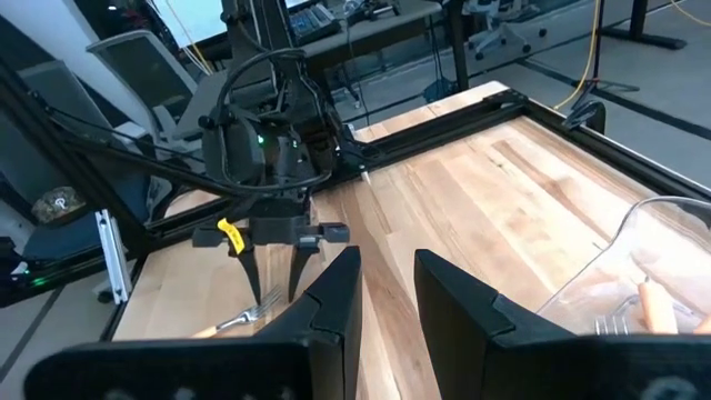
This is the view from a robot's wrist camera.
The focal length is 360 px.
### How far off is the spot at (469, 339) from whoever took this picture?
~68mm

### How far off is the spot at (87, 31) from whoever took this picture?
~2769mm

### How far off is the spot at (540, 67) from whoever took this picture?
~2818mm

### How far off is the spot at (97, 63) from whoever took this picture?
~2769mm

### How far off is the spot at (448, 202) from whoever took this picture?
~520mm

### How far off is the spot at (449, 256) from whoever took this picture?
~441mm

